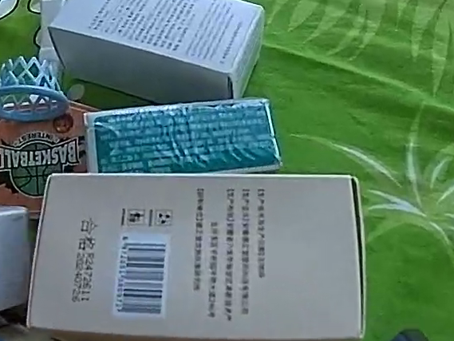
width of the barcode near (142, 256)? approximately 14mm
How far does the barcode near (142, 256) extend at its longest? approximately 23mm
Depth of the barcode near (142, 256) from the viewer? approximately 139mm
